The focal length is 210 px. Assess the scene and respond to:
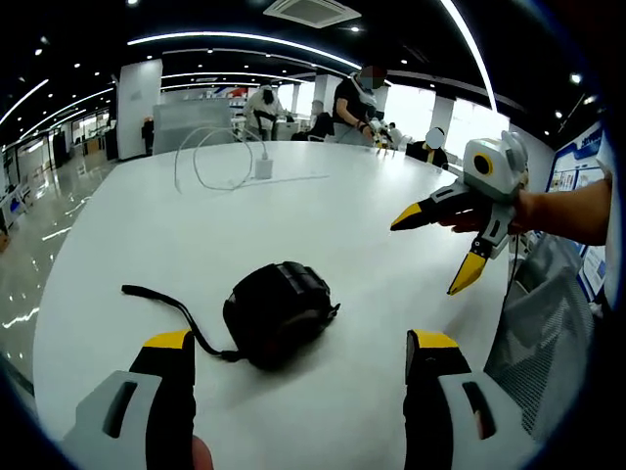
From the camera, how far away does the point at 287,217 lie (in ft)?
1.260

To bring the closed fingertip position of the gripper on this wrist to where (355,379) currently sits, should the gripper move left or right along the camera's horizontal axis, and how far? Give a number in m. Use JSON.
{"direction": "right", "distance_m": 0.042}

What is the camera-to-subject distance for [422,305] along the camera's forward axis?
242mm

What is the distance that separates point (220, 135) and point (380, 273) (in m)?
1.136

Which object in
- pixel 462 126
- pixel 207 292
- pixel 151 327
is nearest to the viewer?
pixel 151 327

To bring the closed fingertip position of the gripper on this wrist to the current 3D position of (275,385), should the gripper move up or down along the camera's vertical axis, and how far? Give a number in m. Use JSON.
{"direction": "down", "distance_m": 0.071}

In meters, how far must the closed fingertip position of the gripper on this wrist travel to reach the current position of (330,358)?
0.087

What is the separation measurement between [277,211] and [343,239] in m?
0.142

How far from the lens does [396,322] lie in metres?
0.218

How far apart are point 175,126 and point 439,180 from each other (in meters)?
1.530

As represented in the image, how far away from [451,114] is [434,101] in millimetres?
571

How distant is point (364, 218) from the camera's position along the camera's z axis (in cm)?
42.8

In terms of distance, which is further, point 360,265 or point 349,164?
point 349,164

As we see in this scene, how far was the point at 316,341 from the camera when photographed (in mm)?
191

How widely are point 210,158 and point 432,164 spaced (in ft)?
6.324

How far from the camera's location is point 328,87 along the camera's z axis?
502.1 centimetres

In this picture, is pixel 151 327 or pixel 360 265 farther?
pixel 360 265

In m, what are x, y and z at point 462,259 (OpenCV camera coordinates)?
(0.329, 0.047, 0.350)

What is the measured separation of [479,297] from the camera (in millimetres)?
259

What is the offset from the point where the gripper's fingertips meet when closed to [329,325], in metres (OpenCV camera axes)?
(0.020, 0.036, 0.093)

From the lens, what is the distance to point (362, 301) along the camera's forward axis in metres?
0.243

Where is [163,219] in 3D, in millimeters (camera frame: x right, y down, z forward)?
(-273, -34, 324)

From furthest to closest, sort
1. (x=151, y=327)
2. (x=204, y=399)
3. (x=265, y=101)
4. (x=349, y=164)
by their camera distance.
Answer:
1. (x=265, y=101)
2. (x=349, y=164)
3. (x=151, y=327)
4. (x=204, y=399)

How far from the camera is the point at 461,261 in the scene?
0.342 m

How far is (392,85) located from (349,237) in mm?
6564

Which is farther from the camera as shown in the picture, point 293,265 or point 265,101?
point 265,101

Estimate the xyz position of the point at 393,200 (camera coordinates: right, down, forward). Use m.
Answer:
(0.247, -0.108, 0.554)
